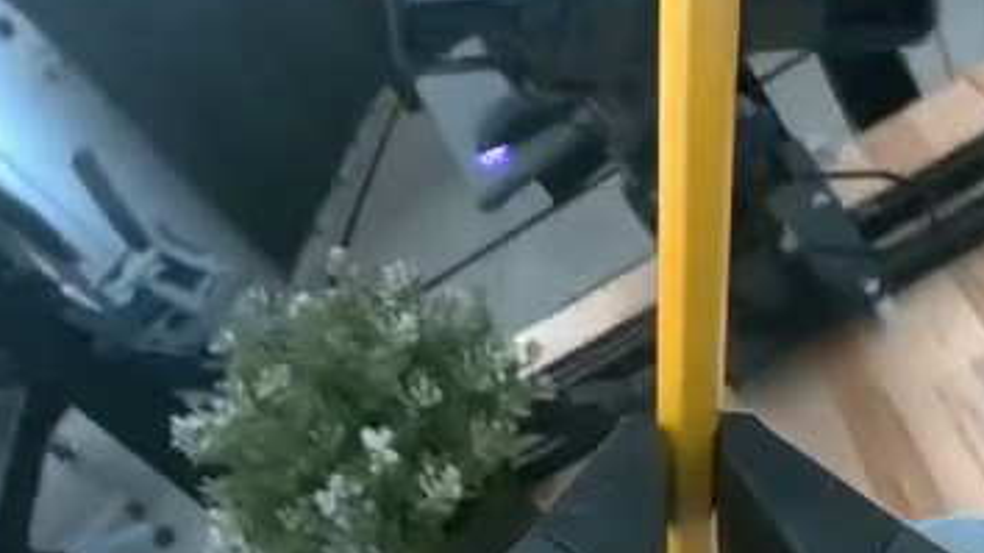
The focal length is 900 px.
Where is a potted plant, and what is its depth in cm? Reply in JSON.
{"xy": [362, 426], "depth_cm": 41.8}
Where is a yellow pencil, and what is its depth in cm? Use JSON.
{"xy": [701, 120], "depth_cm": 8.6}
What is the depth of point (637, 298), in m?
0.663
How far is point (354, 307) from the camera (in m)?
0.441
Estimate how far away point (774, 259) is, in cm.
52.7
